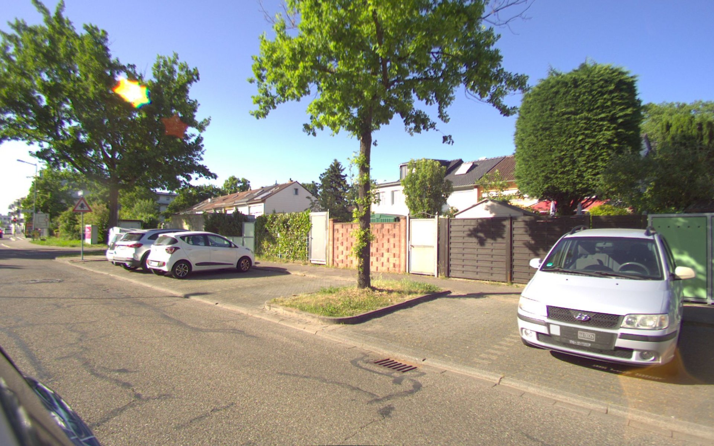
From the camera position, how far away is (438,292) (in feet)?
34.7

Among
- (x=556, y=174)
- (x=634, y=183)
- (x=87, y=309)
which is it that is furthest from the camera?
(x=556, y=174)

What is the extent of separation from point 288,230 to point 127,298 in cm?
759

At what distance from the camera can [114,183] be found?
21.9m

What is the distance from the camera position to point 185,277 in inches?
478

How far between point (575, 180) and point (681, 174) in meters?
4.92

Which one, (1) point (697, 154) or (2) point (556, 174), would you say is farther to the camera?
(2) point (556, 174)

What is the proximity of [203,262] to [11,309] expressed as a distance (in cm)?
529

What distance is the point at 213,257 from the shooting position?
12.9m

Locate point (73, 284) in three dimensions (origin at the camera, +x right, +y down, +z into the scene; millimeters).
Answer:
(-9291, 2045, 12384)

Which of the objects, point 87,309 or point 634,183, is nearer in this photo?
point 87,309

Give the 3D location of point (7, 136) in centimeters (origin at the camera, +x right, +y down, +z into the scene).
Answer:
(-1808, -433, 1951)

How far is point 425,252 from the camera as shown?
12050 mm

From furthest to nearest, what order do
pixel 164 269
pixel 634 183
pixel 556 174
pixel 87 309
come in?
pixel 556 174 → pixel 164 269 → pixel 634 183 → pixel 87 309

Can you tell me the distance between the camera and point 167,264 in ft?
38.5

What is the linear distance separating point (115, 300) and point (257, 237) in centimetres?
929

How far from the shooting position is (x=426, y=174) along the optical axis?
53.7 ft

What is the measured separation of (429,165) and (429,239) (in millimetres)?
5592

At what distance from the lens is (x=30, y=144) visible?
66.0 ft

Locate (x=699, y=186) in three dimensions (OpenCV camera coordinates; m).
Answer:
(9.37, -0.92, 9.99)

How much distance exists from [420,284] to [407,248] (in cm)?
124

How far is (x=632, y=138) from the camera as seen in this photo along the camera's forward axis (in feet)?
46.3
